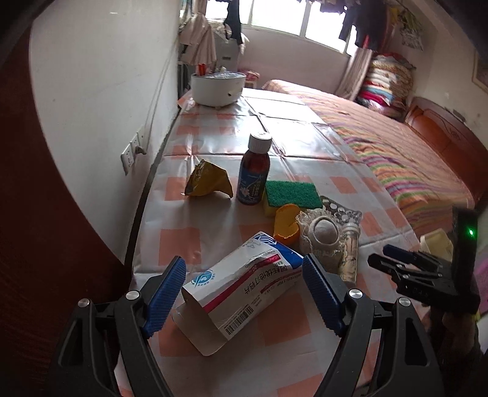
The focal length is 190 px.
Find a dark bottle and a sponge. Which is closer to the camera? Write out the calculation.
Dark bottle: pixel (255, 164), depth ≈ 24.5 cm
Sponge: pixel (280, 193), depth ≈ 28.0 cm
Depths: 24.5 < 28.0
Closer: dark bottle
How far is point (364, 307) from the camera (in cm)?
6.0
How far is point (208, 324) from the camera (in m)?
0.154
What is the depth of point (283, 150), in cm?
43.3
